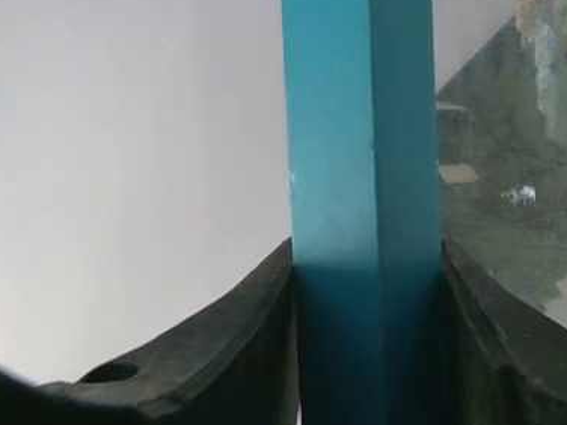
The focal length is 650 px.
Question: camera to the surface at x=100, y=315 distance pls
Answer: It's 42.8 inches away.

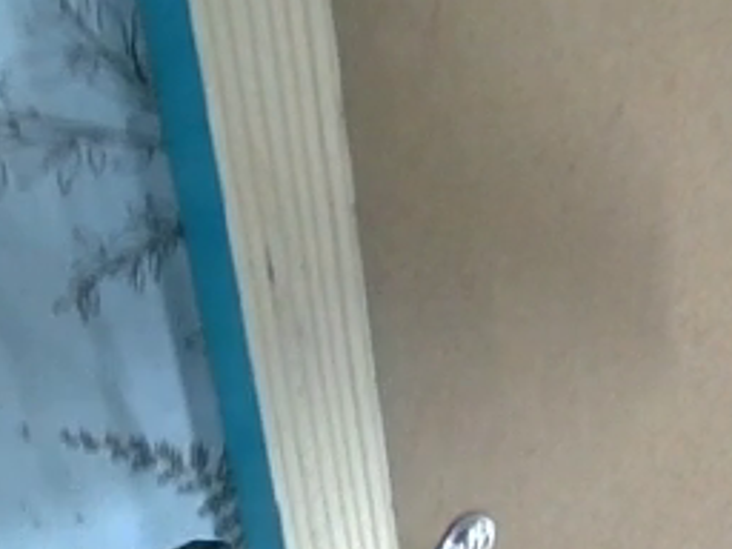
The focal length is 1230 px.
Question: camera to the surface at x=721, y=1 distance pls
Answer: It's 6.6 inches away.

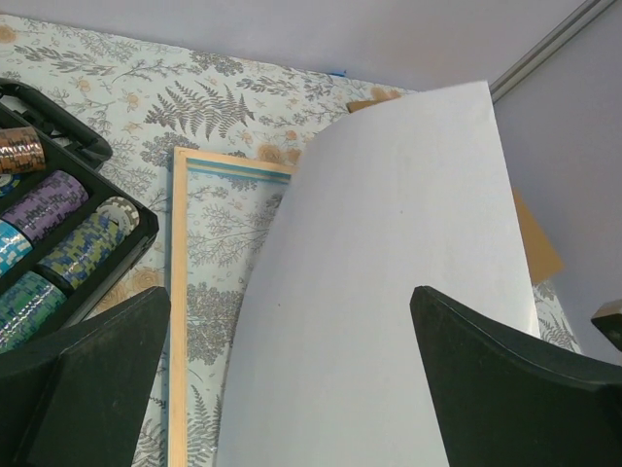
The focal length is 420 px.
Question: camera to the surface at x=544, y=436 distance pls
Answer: It's 2.8 inches away.

